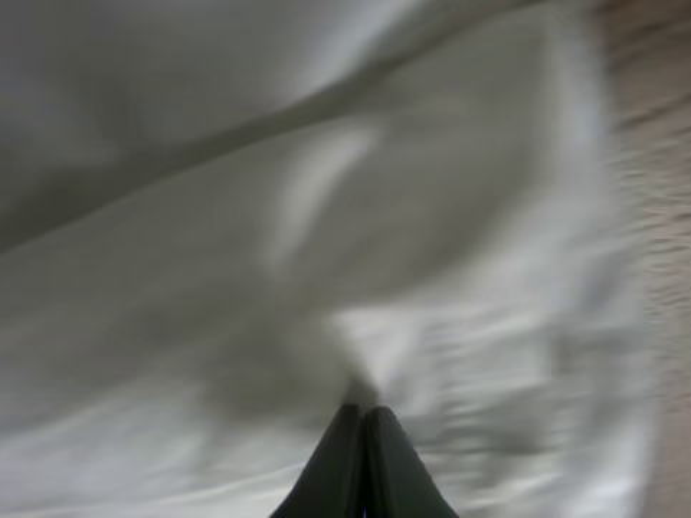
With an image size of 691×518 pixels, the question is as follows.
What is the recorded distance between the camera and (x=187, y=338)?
0.316ft

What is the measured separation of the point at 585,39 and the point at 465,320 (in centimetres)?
5.3

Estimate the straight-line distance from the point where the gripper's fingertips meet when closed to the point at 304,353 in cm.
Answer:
1.9

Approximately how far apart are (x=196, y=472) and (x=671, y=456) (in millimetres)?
122

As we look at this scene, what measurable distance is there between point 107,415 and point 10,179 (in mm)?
54

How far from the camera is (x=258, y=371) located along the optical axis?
100 millimetres

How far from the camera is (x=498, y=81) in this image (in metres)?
0.072

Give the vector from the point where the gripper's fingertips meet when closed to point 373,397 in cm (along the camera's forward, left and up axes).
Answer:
(0.8, -0.3, 0.4)

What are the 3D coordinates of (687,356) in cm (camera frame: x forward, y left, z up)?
(10.1, -7.6, -2.2)

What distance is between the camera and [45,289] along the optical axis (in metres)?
0.092

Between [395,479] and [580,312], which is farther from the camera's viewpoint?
[580,312]

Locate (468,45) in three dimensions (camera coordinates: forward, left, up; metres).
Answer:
(0.069, -0.019, 0.032)

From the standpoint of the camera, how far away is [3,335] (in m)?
0.096

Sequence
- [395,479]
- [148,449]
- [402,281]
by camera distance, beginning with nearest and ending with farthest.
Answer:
[395,479] → [402,281] → [148,449]

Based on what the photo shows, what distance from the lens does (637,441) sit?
0.379 feet

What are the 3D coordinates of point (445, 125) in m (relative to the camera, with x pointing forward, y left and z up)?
(0.076, -0.016, 0.022)

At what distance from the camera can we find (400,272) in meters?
0.089

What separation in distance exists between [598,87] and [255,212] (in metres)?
0.060

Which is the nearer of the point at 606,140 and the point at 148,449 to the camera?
the point at 606,140

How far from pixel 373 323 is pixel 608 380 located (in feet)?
0.188

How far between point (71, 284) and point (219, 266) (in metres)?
0.029

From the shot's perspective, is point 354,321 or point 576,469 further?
point 576,469

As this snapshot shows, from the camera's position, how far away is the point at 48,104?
0.247 ft

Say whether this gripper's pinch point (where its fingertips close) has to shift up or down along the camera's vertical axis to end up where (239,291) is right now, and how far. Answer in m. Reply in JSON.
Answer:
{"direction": "up", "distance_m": 0.028}

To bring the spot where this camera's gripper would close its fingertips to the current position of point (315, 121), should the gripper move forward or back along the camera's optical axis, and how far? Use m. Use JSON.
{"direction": "back", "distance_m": 0.019}

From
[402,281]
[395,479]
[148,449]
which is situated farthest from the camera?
[148,449]

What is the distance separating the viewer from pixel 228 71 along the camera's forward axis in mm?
72
